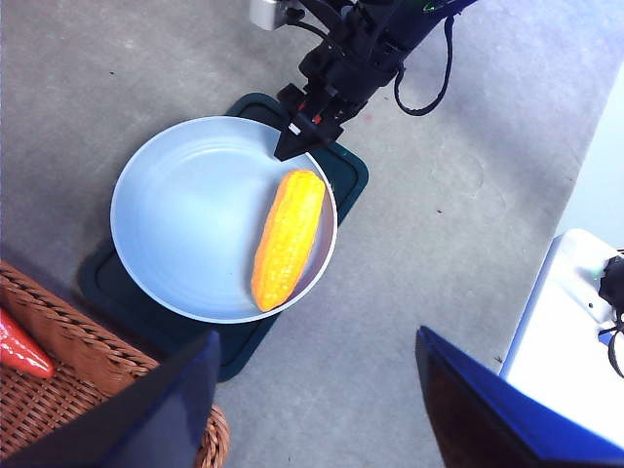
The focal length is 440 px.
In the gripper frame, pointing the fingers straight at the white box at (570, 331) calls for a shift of 10 inches right and 8 inches down.
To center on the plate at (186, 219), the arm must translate left.
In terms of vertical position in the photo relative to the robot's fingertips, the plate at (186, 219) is further up.
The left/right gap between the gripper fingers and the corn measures 1 inch left.
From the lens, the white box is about 19 inches away.
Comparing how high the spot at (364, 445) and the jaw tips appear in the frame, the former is lower.
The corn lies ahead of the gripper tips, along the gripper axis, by 11 inches.
